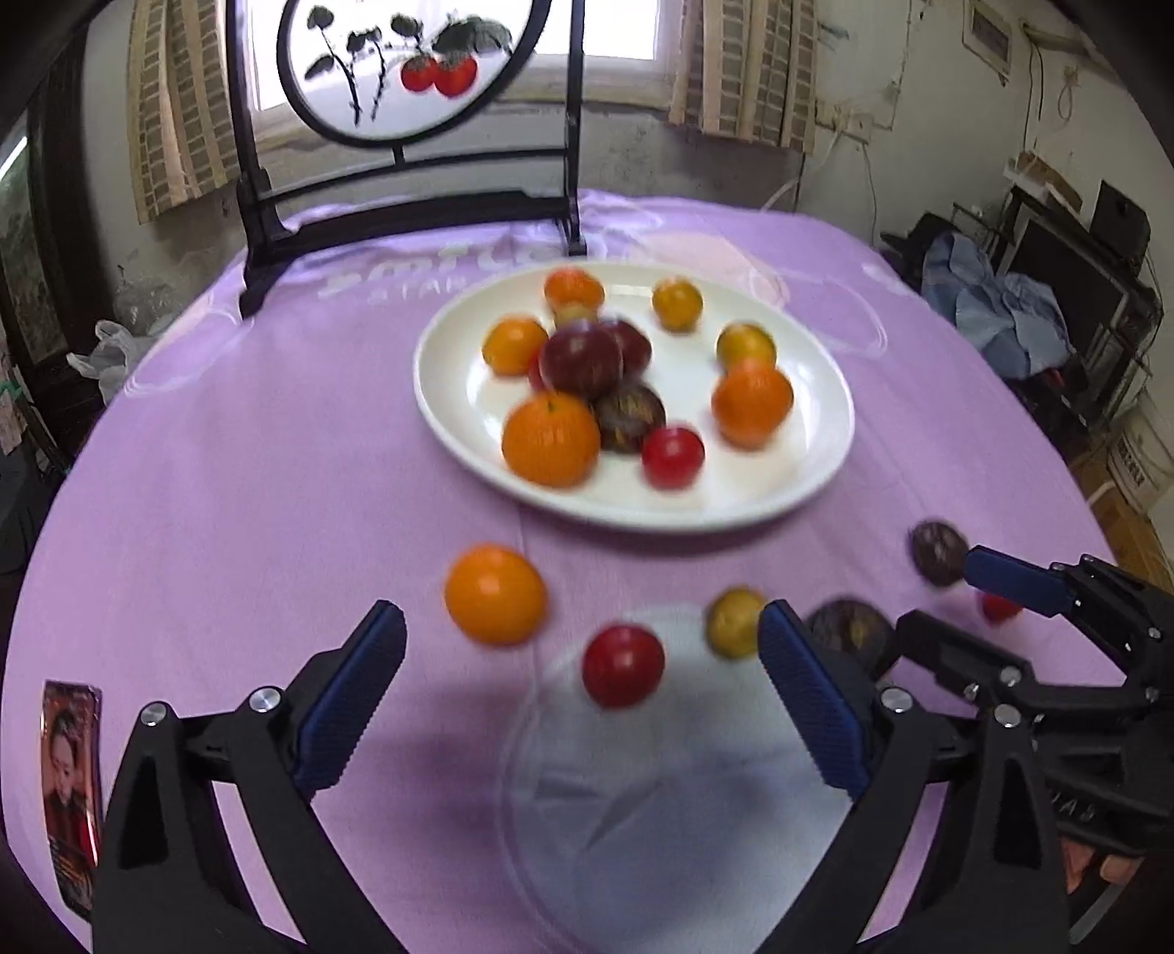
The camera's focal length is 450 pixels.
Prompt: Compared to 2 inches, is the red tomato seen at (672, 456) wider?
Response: No.

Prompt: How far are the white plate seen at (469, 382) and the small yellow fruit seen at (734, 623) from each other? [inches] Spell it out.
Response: Eight inches.

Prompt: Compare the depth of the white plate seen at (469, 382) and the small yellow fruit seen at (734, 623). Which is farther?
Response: The white plate.

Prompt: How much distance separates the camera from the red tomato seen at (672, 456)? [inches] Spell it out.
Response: Eight inches.

